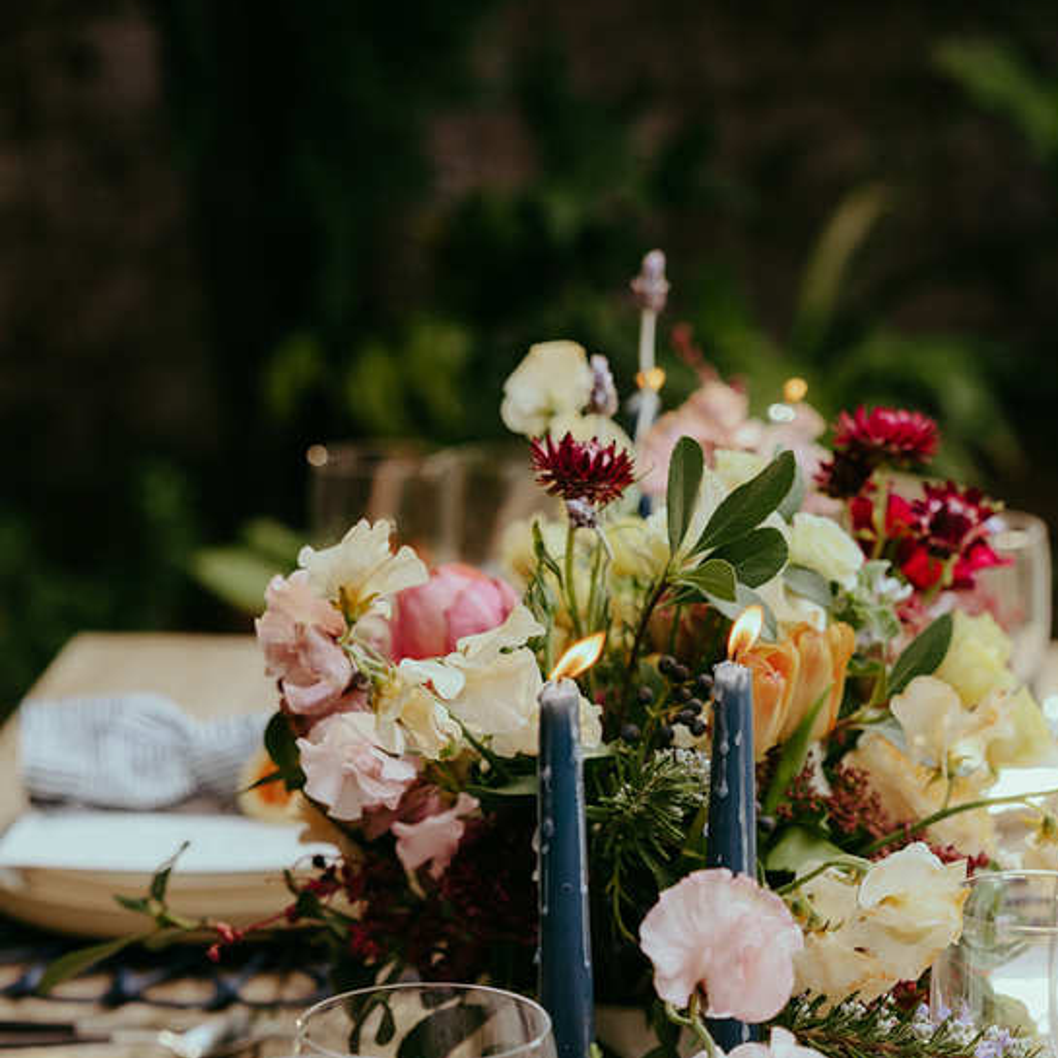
<question>The navy blue taper candle located at (563,892) or the white linen napkin located at (131,750): which one is nearer the camera?
A) the navy blue taper candle B) the white linen napkin</question>
<answer>A</answer>
